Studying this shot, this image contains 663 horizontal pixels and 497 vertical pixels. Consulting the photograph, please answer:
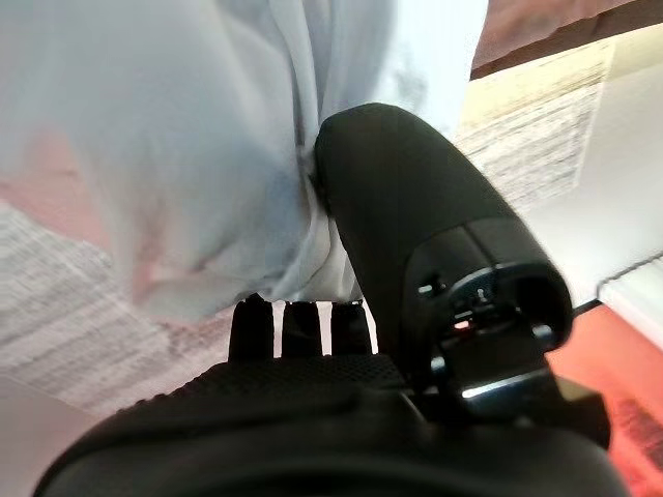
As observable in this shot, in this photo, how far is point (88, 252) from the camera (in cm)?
76.0

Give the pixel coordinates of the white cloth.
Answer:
(186, 134)
